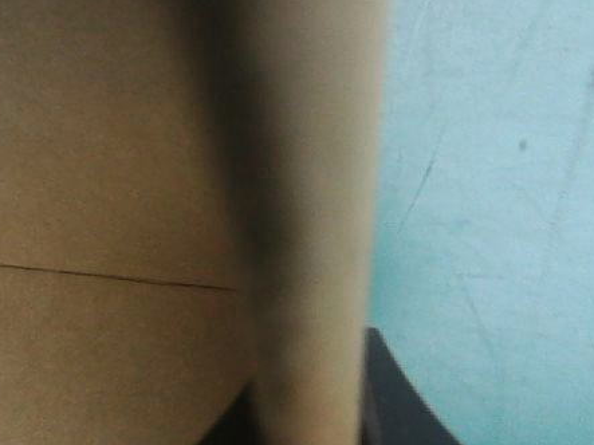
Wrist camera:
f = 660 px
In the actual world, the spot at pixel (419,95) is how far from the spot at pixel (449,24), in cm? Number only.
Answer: 3
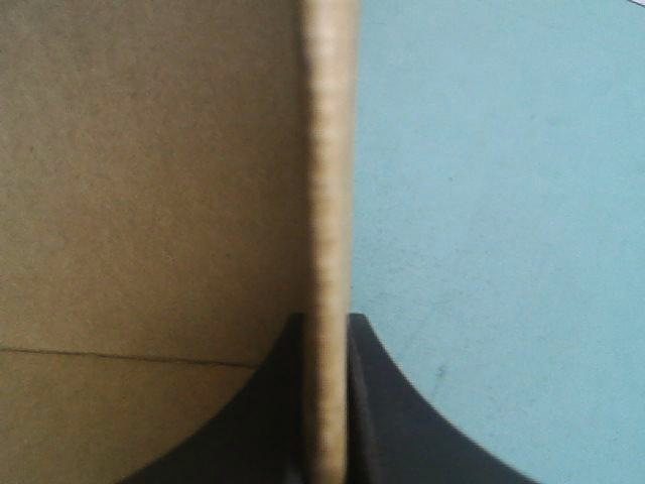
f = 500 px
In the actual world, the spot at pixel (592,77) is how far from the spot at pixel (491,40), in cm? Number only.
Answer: 9
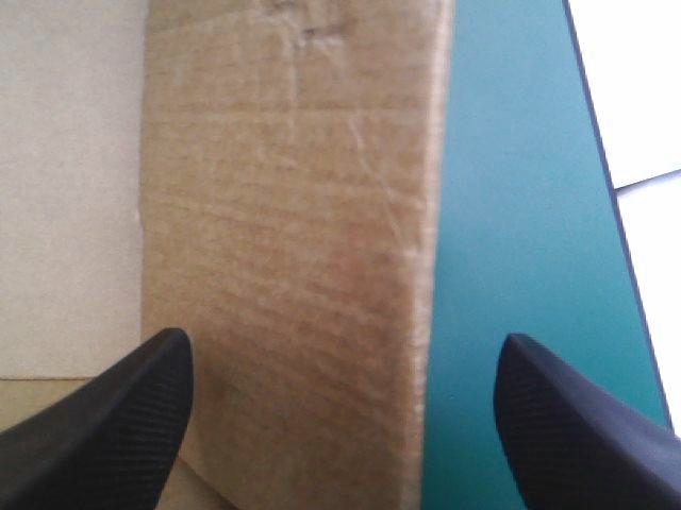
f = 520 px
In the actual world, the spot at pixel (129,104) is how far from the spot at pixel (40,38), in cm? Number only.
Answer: 4
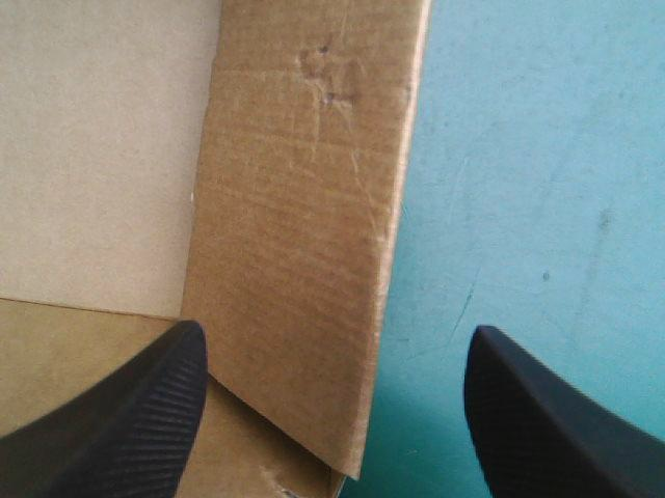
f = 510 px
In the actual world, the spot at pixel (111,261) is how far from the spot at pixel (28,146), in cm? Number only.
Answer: 6
